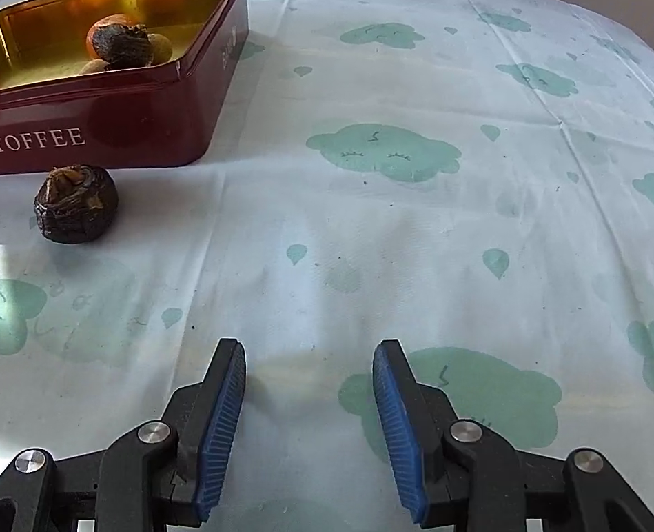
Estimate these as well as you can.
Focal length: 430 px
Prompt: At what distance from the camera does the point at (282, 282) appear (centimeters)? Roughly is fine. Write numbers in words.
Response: fifteen centimetres

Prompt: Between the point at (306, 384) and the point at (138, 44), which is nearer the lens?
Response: the point at (306, 384)

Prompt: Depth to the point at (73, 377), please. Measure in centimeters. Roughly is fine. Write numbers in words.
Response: twelve centimetres

